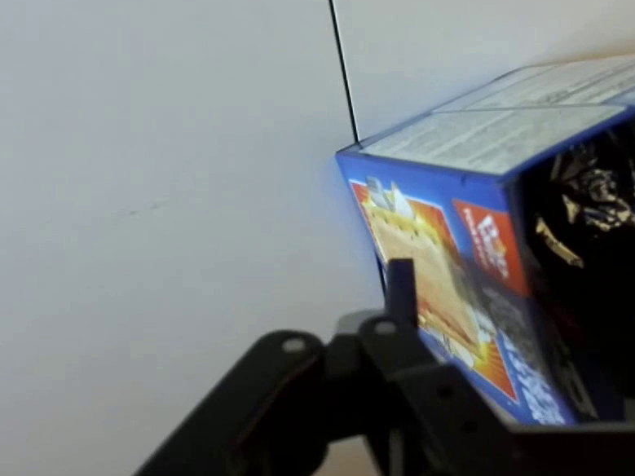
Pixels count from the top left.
The scene depth at the surface at (266,275) is 25 centimetres.
Measured in 3D, the distance from the surface at (345,301) to the surface at (174,296) is 7 centimetres.
In this image, the depth of the surface at (75,375) is roughly 24 centimetres.
Of the two, the surface at (526,366) and the surface at (345,301), the farther is the surface at (345,301).
The surface at (28,160) lies at roughly 22 centimetres from the camera.
Measured from the camera, the surface at (455,63) is 25 centimetres away.
The distance from the camera to the surface at (174,296) is 24 centimetres.
